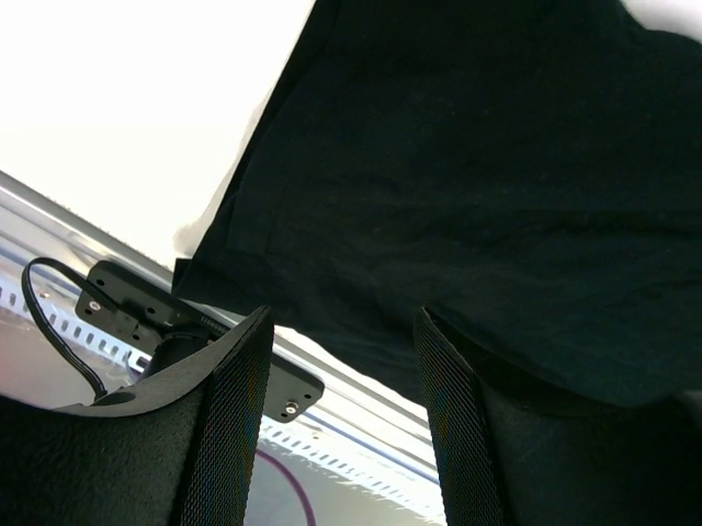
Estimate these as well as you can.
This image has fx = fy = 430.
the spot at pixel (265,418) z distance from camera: 39.9 centimeters.
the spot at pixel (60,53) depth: 22.0 centimeters.
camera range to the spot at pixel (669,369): 28.2 centimeters.
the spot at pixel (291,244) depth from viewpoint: 26.2 centimeters.
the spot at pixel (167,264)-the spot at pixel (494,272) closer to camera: The spot at pixel (494,272).
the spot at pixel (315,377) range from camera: 35.5 centimeters.
